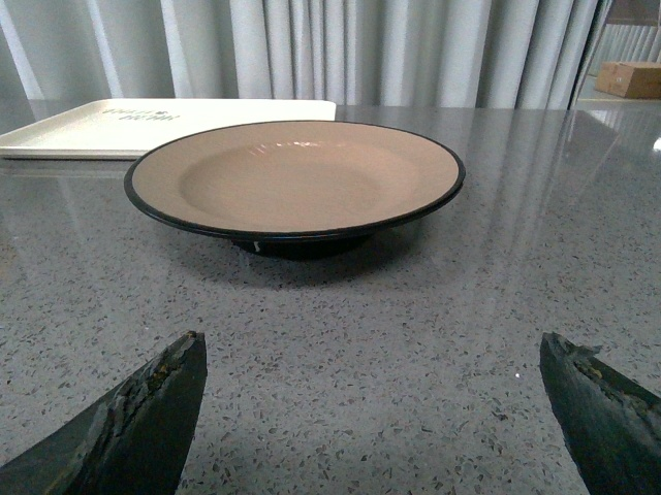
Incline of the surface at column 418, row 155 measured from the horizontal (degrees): 31
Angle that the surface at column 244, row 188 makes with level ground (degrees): 11
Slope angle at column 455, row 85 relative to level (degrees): 88
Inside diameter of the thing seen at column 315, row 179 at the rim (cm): 20
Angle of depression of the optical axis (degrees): 30
